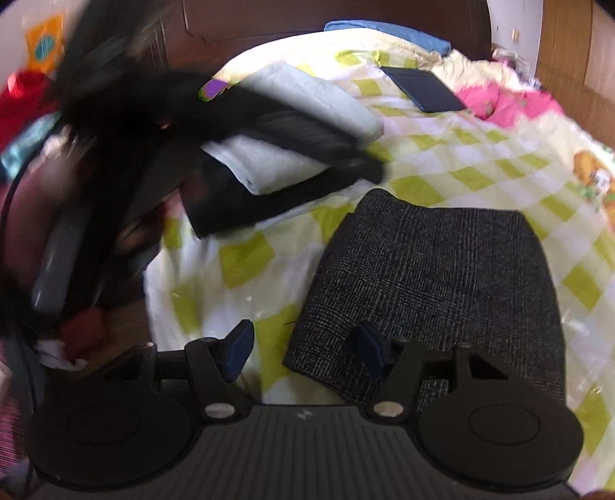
Q: From the camera, how far is the surface at (228, 282)? (in millimetres) Format: JSON
A: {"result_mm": 271}
Q: Check if the surface at (363, 74) is closer to camera than the surface at (451, 132). Format: JSON
A: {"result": false}
Q: Is the surface at (384, 55) nearer the camera than the surface at (309, 392), or is it the reverse? Format: JSON
A: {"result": "surface at (309, 392)"}
Q: Could you check if the surface at (326, 240) is closer to the camera than 200 mm? Format: JSON
A: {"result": false}
Q: Between the surface at (428, 321) and the surface at (384, 55), how far is it? (in millimetres) Format: JSON
A: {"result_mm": 666}
Q: I need the actual distance from the surface at (451, 132) to the surface at (326, 240), not the on-screen one. (in millimetres) Format: JSON
A: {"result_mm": 368}
Q: What's the depth to the surface at (428, 321)? (in millimetres) Format: JSON
A: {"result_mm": 189}
